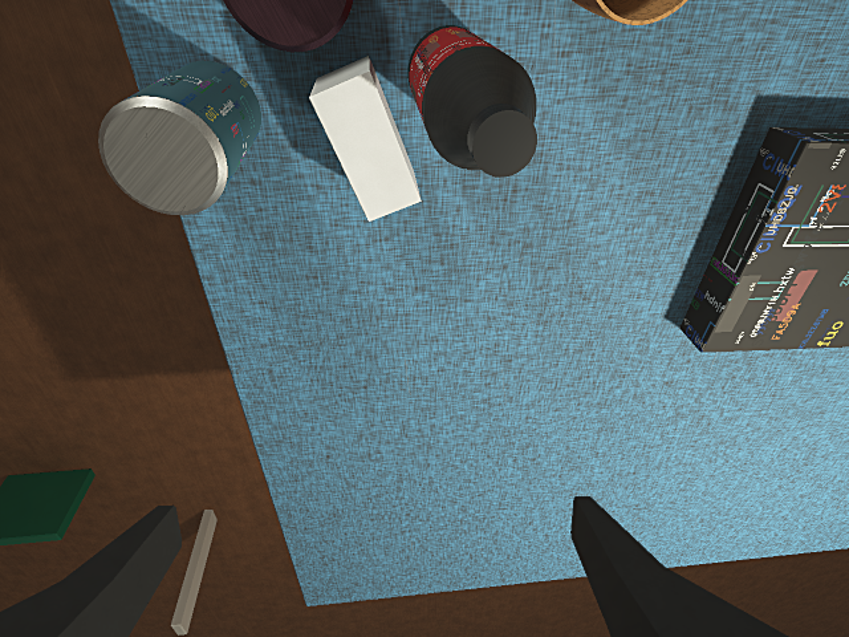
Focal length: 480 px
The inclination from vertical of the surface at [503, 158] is 90 deg.
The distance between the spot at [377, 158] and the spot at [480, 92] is 11.9 centimeters.
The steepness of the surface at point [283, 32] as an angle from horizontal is 0 deg.
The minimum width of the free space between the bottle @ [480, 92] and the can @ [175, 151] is 11.3 centimeters.
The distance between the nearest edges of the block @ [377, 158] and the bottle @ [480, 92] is 2.0 centimeters.
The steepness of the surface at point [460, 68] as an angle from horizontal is 64 deg.
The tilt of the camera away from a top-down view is 37 deg.
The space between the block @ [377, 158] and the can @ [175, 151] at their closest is 4.6 centimeters.
